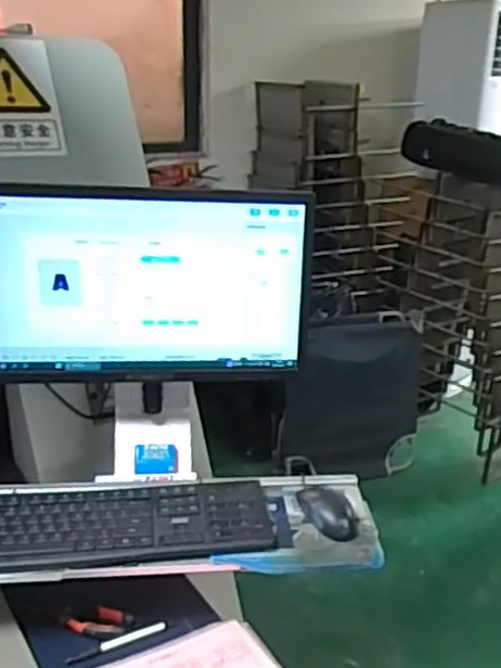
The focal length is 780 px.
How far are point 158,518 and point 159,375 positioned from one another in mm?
202

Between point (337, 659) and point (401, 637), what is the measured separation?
205mm

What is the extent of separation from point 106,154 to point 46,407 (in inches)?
17.89

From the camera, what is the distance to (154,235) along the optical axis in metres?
1.038

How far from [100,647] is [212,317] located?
1.497ft

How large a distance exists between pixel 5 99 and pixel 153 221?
18.70 inches

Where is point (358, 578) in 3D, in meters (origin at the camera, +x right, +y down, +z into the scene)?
(0.349, 0.794, 2.448)

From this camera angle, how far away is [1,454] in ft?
4.727

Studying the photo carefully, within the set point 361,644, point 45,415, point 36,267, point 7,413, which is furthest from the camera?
point 361,644

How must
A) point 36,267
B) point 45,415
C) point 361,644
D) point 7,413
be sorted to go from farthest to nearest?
point 361,644 > point 7,413 > point 45,415 > point 36,267

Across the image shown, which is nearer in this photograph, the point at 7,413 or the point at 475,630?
the point at 7,413

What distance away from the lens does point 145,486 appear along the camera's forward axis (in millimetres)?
1107

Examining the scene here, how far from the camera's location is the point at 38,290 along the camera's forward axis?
104.2cm

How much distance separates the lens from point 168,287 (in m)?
1.069

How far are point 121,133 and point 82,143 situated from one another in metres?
0.073

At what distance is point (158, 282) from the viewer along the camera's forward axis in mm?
1065

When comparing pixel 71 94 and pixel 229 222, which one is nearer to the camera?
pixel 229 222

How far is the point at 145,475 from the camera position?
3.729 feet

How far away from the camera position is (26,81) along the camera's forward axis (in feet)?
4.421

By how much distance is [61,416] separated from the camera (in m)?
1.305

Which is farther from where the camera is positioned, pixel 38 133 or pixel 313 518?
pixel 38 133

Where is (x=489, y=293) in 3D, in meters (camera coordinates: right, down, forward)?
(0.889, -0.150, 2.848)

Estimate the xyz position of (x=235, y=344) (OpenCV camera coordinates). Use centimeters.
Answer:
(-2.0, 1.6, 110.7)
